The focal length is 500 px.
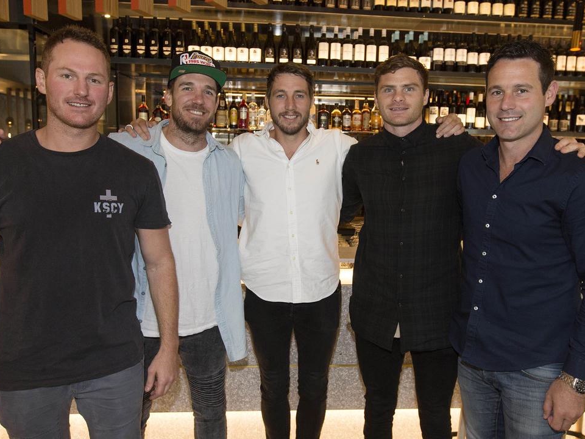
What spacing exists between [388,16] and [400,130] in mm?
2319

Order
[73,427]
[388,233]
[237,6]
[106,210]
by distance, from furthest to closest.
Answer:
[237,6]
[73,427]
[388,233]
[106,210]

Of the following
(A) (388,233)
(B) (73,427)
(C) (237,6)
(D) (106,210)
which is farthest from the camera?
(C) (237,6)

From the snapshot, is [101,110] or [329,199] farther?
[329,199]

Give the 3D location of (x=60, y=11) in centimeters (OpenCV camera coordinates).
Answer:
(-126, -113, 271)

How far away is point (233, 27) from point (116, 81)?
1.07 metres

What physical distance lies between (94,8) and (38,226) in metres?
3.14

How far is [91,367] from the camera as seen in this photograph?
4.22 feet

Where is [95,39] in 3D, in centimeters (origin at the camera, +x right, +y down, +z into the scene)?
(-52, -48, 133)

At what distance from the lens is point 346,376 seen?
101 inches

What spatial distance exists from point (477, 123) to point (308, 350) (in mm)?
2927

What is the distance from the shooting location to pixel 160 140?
177cm

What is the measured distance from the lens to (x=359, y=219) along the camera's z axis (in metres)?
3.86

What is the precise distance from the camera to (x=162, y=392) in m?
1.51

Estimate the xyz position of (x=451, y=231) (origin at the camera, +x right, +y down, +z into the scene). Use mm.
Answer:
(541, 42, 1685)

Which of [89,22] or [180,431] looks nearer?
[180,431]

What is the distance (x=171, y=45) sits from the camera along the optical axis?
393cm

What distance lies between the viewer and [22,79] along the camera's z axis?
352 centimetres

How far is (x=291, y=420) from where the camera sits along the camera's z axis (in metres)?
2.56

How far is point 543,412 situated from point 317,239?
925 mm

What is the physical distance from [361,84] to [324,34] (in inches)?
20.7

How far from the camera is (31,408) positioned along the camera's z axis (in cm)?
126

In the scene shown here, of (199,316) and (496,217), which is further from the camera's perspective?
(199,316)
